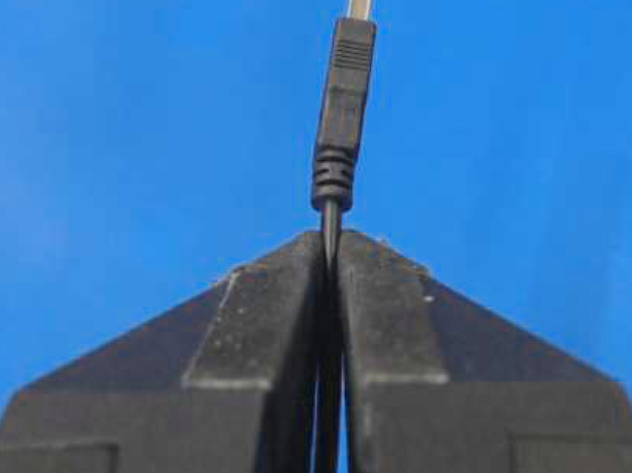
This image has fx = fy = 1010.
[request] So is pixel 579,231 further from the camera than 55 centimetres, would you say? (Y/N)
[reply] N.
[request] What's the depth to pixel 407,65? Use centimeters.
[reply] About 28.6 centimetres.
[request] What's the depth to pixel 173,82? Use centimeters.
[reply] About 28.1 centimetres.
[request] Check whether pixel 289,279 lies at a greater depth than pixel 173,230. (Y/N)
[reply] N.
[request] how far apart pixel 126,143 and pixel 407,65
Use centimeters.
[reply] About 8.2 centimetres.
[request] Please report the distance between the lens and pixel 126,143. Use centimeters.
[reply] About 27.2 centimetres.
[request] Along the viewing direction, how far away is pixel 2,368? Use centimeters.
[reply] About 24.1 centimetres.
